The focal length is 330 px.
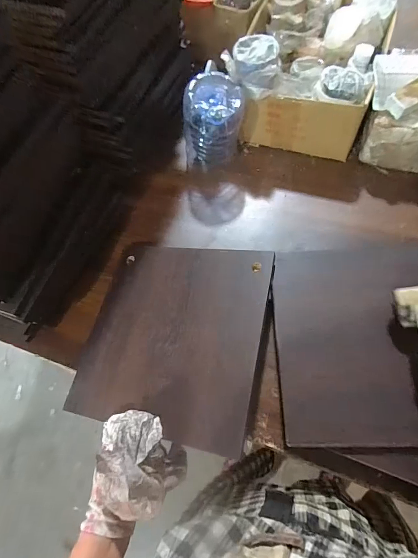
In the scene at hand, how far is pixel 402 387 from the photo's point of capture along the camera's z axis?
419 mm

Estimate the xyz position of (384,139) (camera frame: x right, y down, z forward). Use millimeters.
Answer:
(297, -236, 552)

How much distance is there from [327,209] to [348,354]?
0.27 m

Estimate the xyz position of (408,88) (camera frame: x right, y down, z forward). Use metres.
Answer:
(0.314, -0.299, 0.514)

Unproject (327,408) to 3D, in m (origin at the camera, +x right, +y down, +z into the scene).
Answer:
(0.161, 0.176, 0.442)

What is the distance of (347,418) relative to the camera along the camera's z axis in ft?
1.41

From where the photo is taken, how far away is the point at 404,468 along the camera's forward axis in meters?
0.39

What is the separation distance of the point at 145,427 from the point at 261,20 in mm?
759

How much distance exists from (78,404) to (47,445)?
1070mm

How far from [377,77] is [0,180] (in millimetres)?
586

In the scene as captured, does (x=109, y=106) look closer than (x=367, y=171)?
Yes

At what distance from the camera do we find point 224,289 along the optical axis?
48.2 cm

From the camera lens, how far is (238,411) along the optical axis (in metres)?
0.40

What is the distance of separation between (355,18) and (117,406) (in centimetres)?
74.1

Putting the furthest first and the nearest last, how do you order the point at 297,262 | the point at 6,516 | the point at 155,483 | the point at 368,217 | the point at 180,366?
the point at 6,516
the point at 368,217
the point at 297,262
the point at 180,366
the point at 155,483

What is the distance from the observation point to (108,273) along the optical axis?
56.5 centimetres

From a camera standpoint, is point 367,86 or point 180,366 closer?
point 180,366

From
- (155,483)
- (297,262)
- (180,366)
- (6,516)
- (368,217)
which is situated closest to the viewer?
(155,483)

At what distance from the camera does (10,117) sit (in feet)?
1.28

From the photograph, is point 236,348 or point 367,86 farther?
point 367,86

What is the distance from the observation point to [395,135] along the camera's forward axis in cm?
54.1

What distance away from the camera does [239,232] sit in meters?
0.59

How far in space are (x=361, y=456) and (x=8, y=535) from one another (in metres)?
1.33
